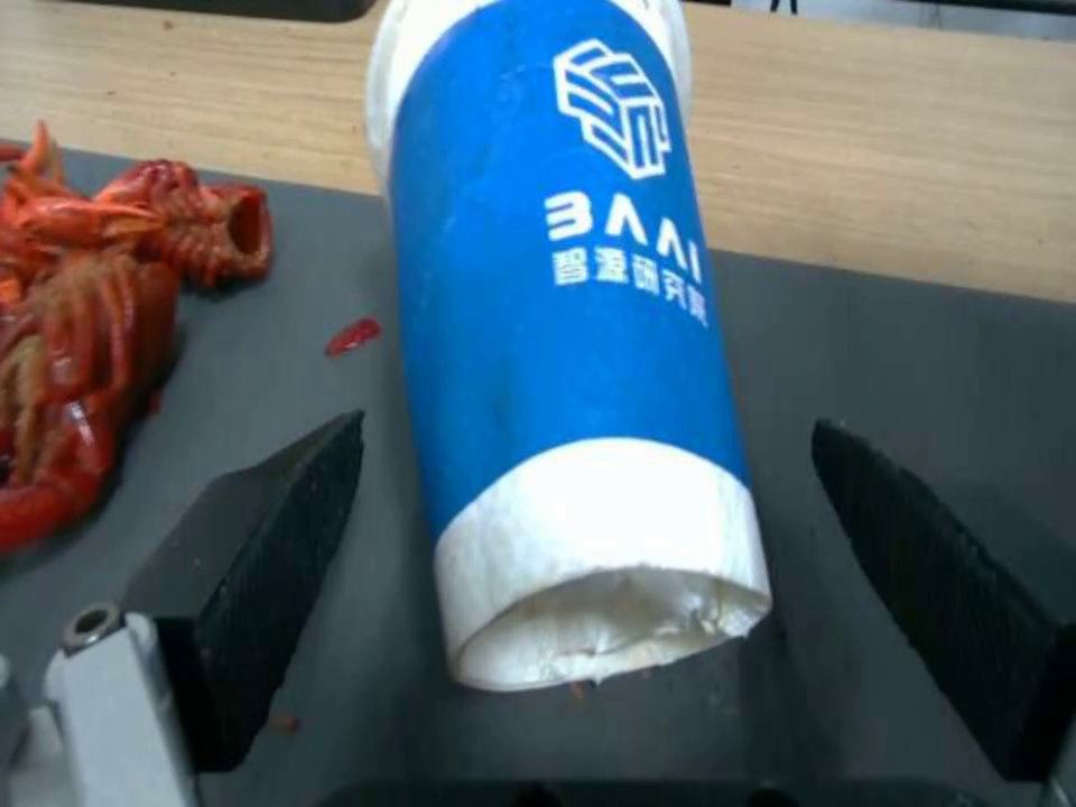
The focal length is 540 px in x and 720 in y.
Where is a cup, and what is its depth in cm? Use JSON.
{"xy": [572, 371], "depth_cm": 9.2}
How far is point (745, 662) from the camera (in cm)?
12.0
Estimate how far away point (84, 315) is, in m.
0.140
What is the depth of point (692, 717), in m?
0.114
